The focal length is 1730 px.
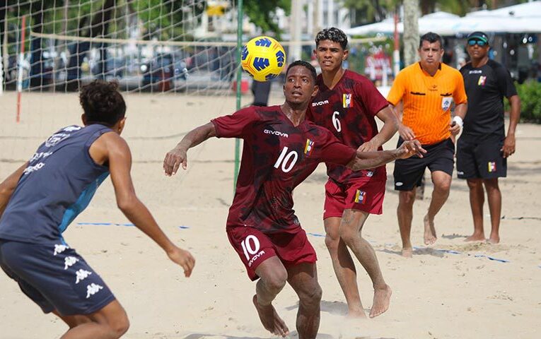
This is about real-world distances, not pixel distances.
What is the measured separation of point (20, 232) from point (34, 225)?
0.07 metres

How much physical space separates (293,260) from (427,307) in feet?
9.26

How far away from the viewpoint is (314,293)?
10047mm

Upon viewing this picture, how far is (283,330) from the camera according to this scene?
35.4 ft

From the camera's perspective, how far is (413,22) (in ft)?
81.4

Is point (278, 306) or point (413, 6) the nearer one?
point (278, 306)

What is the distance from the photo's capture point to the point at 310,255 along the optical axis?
10047mm

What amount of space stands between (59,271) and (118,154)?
0.57m

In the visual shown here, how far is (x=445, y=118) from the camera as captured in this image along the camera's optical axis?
15453mm

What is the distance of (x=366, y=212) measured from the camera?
39.4 ft

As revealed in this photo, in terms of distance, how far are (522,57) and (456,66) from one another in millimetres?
5587

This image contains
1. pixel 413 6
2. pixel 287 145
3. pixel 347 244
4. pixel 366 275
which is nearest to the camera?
pixel 287 145

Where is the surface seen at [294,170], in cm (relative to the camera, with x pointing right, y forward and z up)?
(14, 987, -1)

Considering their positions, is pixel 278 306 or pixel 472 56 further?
pixel 472 56

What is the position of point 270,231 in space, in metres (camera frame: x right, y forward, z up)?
(0.00, 9.87, -0.35)

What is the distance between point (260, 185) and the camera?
32.2 ft

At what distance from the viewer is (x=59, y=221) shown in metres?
7.70

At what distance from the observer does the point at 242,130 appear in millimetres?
9828

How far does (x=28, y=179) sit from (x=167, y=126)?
110ft

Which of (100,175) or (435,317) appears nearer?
(100,175)

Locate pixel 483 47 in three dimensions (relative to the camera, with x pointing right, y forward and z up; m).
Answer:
(2.06, 16.77, 1.18)

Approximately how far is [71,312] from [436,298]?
5.80m

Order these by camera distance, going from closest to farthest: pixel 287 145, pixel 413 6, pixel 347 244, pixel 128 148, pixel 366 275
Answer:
pixel 128 148 < pixel 287 145 < pixel 347 244 < pixel 366 275 < pixel 413 6
